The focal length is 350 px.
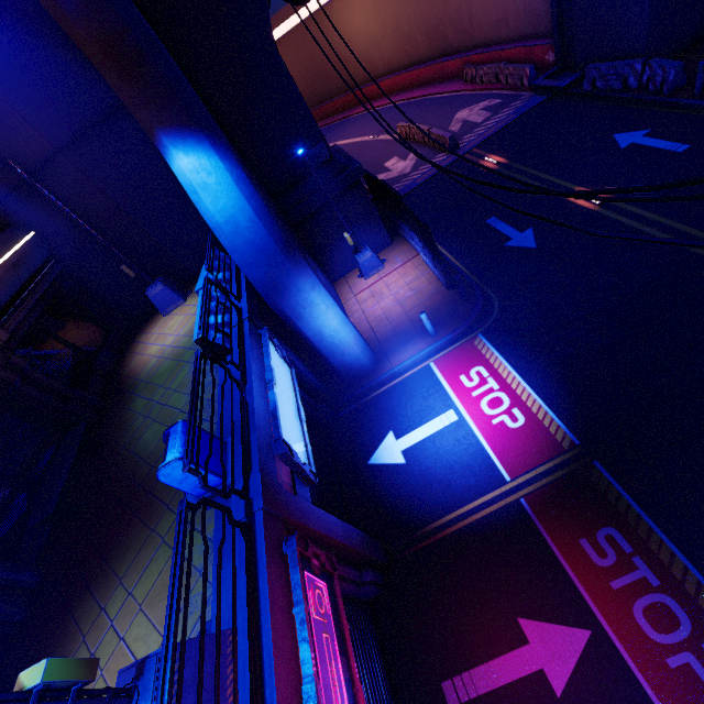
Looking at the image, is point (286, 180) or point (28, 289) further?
point (286, 180)

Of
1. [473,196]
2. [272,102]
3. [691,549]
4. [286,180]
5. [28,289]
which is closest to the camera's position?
[691,549]

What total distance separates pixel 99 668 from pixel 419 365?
9.80m

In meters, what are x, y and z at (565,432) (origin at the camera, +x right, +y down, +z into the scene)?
(5.06, 1.91, 8.33)

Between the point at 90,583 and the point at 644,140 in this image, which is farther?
the point at 644,140

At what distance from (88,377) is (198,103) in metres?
9.07

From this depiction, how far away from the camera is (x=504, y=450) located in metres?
8.77

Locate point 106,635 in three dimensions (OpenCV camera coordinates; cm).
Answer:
(-397, 458, 569)

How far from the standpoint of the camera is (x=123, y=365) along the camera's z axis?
1222cm

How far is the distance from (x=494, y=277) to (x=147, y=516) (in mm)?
12071

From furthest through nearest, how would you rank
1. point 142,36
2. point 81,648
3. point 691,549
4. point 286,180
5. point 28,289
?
point 286,180 > point 28,289 > point 142,36 > point 691,549 > point 81,648

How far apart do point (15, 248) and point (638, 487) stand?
56.7 feet

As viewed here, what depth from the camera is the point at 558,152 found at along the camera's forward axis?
1488 centimetres

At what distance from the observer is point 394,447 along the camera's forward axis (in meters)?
10.3

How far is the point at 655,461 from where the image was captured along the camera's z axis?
284 inches

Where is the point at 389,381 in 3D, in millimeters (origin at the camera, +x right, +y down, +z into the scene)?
(1284, 987, 11914)

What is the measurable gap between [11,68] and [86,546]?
12490 millimetres

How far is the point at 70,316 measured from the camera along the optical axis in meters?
12.6

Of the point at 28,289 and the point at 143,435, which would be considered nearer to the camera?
the point at 143,435

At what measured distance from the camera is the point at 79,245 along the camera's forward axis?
12.1m

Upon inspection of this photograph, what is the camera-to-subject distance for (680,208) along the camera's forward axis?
10.4 meters

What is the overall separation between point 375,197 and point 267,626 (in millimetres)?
17329

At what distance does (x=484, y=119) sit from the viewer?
65.7 ft
